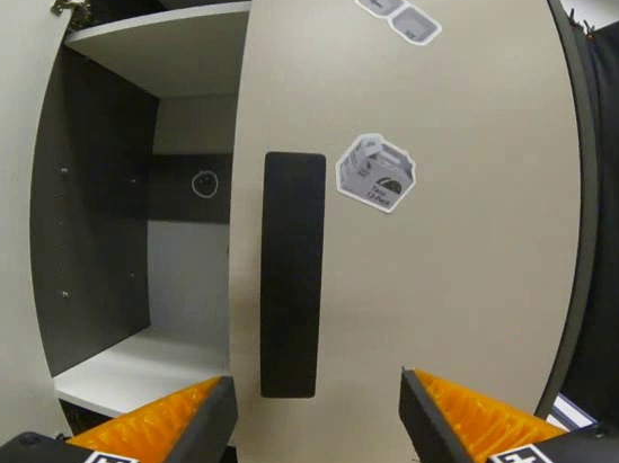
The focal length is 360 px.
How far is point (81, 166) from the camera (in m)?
0.38
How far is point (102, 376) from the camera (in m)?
0.34
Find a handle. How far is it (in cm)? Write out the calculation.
Position in the image: (293, 178)
Edges: (261, 274), (320, 276)
Span in the image = sqrt((320 - 261)^2 + (276 - 274)^2) = 59 px
True span ≈ 3.0 cm
Distance = focal length * true span / span in the image = 360 * 3.0 / 59 = 18.3 cm
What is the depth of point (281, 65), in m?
0.21
